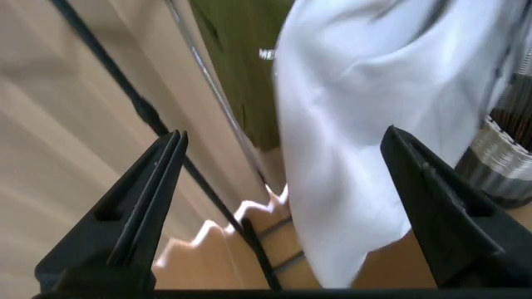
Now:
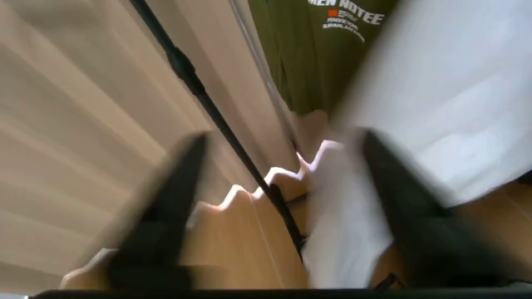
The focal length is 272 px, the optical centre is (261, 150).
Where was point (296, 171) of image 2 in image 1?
[266, 204]
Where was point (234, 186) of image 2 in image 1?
[207, 222]
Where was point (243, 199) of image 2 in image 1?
[216, 235]
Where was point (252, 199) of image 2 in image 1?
[224, 235]
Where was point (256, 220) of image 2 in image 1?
[228, 255]
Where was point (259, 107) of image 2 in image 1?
[226, 145]
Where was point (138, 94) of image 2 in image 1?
[108, 136]
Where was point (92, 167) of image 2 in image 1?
[59, 208]
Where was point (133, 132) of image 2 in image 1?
[102, 172]
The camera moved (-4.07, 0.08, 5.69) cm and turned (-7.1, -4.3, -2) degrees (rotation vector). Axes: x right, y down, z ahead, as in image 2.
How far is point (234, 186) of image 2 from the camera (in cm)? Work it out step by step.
In image 1: (207, 222)
Lens distortion: small
With the camera's turn undone = (207, 222) rotated by (7.1, 4.3, 2) degrees = (227, 185)
Shift in x = 227 − 234 = -7 px, too small to triangulate
Depth ≈ 121.8 cm
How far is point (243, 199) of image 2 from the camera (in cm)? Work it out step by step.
In image 1: (216, 235)
Lens distortion: small
With the camera's turn undone = (216, 235) rotated by (7.1, 4.3, 2) degrees = (236, 197)
Shift in x = 236 − 243 = -7 px, too small to triangulate
Depth ≈ 121.2 cm
